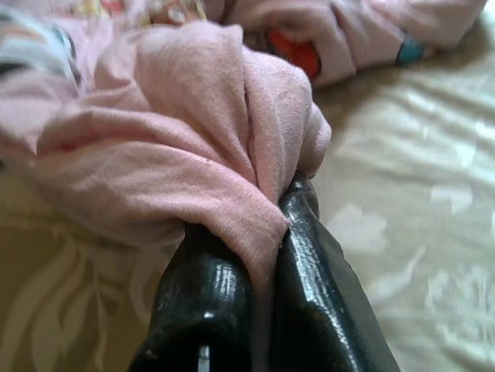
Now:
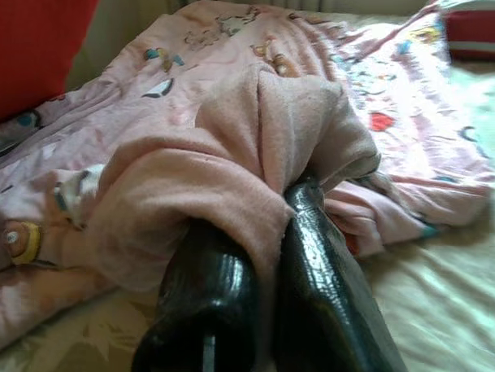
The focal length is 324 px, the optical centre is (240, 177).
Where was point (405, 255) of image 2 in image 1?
[384, 82]
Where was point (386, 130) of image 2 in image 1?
out of view
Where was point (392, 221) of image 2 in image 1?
[365, 32]
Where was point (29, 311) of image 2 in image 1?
out of view
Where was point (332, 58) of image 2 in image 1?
out of view
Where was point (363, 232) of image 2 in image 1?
[328, 39]
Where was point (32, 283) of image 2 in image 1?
out of view
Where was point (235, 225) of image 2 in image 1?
moved
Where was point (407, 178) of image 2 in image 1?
out of view
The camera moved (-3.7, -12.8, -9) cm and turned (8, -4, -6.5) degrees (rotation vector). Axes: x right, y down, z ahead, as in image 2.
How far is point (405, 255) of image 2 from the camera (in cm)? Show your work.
Match in image 1: (384, 82)
Lens distortion: small
Corrected for the turn = (384, 82) rotated by (-8, 4, 6.5) degrees = (415, 145)
Disparity in y = 145 - 255 = -110 px
Pixels from centre = 145 - 177 = -32 px
Depth = (focal length * move down - pixels from centre * move ahead) / disparity = (324 * (-12.8) - (-32) * (-9)) / (-110) = (-4147.2 - 288) / (-110) = -4435.2 / (-110) = 40.3 cm
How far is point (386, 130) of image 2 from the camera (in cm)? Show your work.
Match in image 1: out of view, so can't triangulate
Depth by eye ~ 58.9 cm
